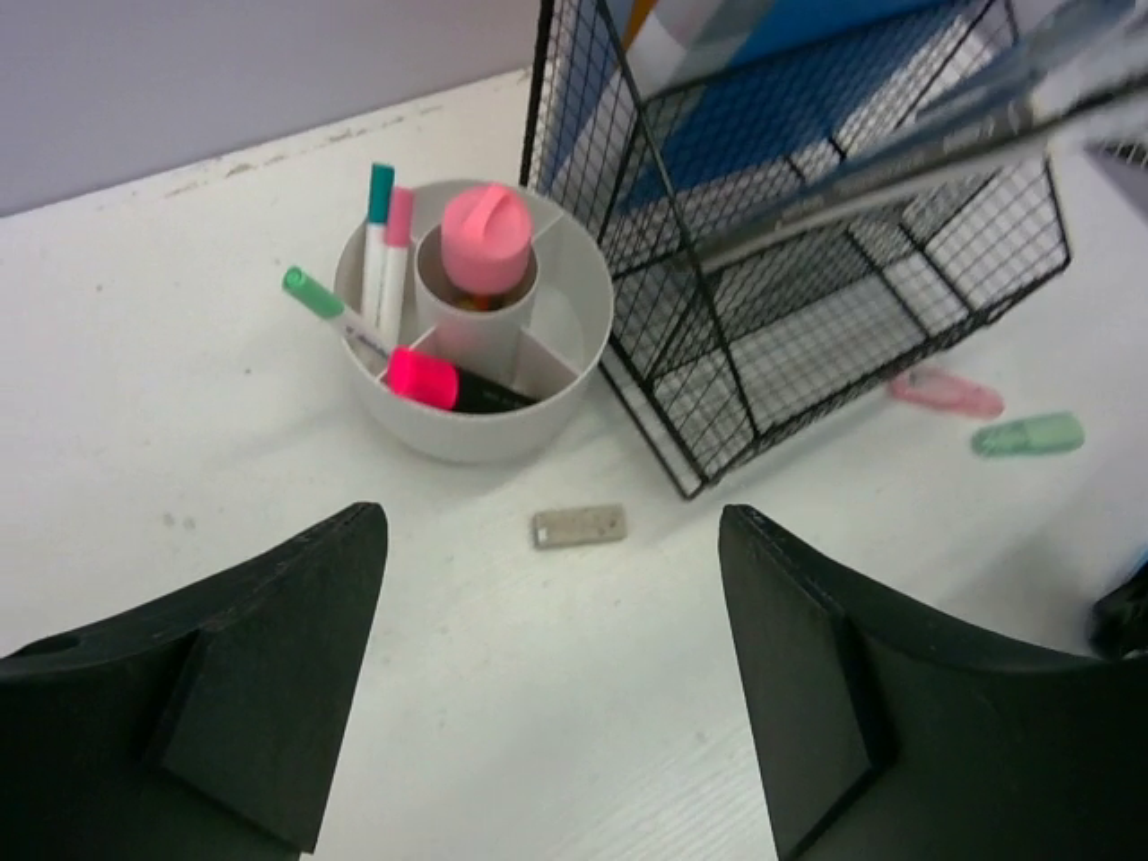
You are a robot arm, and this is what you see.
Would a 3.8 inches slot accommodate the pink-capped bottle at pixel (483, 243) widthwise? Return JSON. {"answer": true}
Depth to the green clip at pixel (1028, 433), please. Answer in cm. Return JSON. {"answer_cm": 49.9}
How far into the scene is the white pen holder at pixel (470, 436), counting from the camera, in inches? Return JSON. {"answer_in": 14.8}
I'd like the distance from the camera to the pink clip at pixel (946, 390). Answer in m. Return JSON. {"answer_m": 0.499}
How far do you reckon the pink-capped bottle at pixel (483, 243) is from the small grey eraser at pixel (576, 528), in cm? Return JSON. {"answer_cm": 18.0}
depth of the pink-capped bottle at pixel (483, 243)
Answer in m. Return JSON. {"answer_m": 0.313}
